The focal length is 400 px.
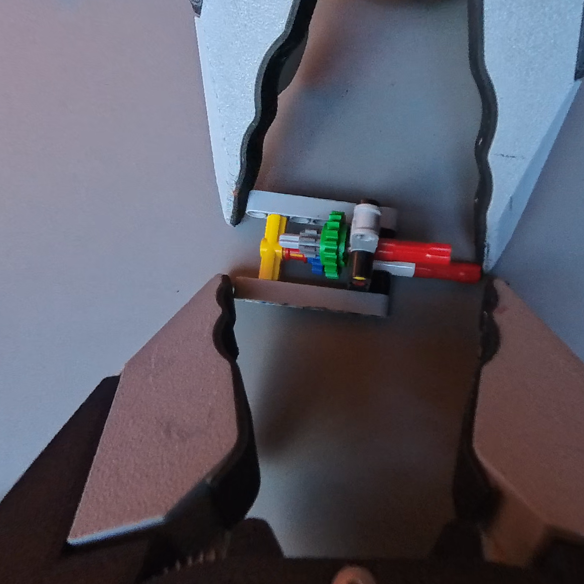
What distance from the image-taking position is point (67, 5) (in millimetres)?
206

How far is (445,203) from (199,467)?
0.424 feet

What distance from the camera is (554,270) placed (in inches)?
5.42

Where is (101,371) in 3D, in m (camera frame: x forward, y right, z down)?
(0.157, -0.066, 0.030)

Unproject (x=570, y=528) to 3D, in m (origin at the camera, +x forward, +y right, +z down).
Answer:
(0.052, 0.042, 0.036)

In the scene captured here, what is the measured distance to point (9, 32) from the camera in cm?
20.7

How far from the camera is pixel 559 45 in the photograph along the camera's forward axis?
0.10 meters

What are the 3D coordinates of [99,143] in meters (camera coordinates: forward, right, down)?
(0.184, -0.075, -0.059)

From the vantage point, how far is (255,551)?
0.06 meters

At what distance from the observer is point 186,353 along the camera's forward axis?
3.92 inches

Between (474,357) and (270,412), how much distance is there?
0.08 meters

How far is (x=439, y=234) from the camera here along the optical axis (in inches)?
5.88

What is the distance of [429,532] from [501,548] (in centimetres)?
7.1

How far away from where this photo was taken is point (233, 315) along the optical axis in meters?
0.13

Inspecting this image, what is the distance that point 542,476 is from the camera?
60 millimetres
